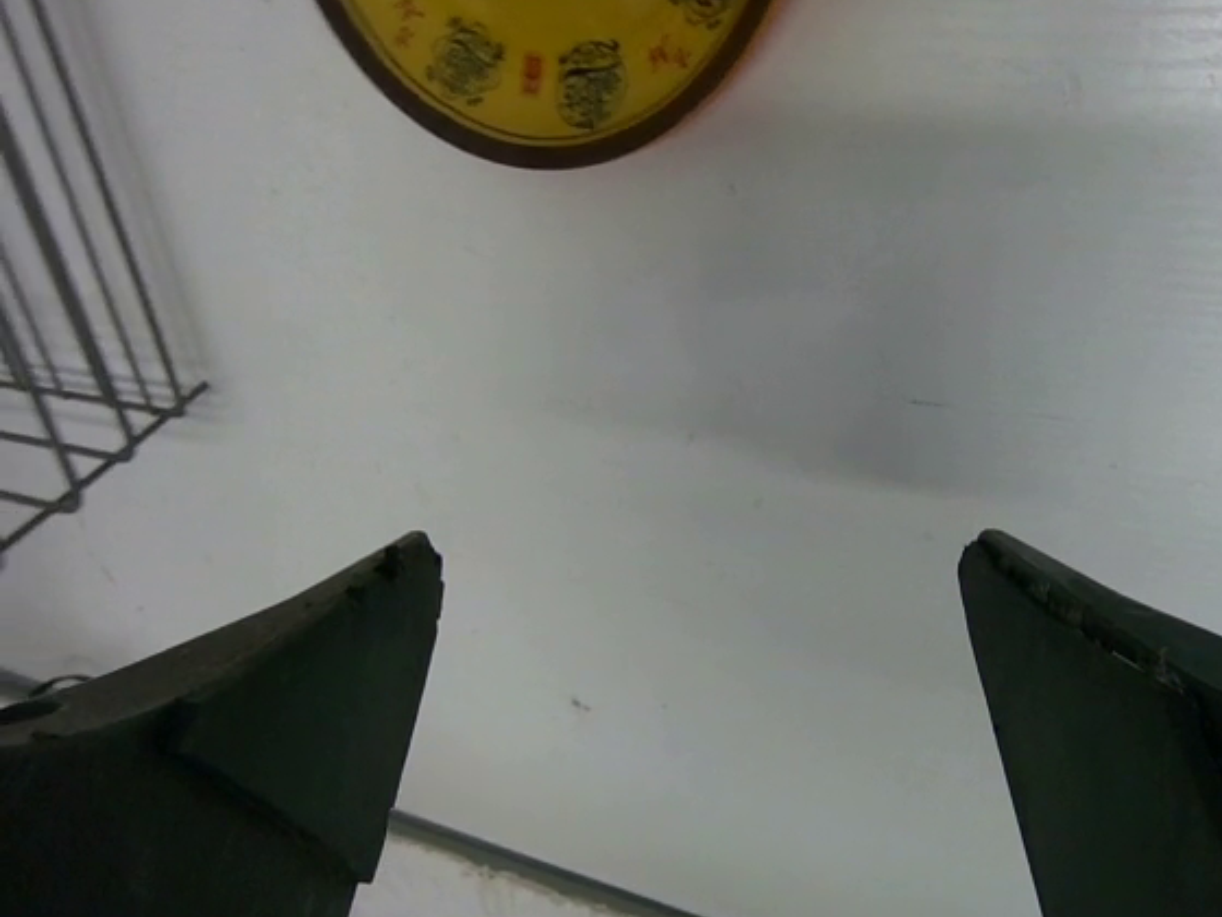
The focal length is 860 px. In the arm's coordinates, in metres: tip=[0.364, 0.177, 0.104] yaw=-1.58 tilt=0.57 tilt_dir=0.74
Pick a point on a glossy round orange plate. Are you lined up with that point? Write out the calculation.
Glossy round orange plate: pixel (550, 25)
Where the gripper would land: (858, 341)
Gap right in the image ≈ -0.084 m
Gap up in the image ≈ 0.082 m
Image right, in the arm's axes = (cos(yaw), sin(yaw)) = (cos(-1.58), sin(-1.58)) = (-0.009, -1.000)
Image up, in the arm's axes = (-sin(yaw), cos(yaw)) = (1.000, -0.009)
Move = gap right * image right + gap up * image up = -0.084 * (-0.009, -1.000) + 0.082 * (1.000, -0.009) = (0.083, 0.083) m
Target = tip + move = (0.364, 0.177) + (0.083, 0.083) = (0.447, 0.260) m
Length of the move = sqrt(0.083^2 + 0.083^2) = 0.117 m
Lined up (within 0.02 m)? 0.117 >= 0.02, so no
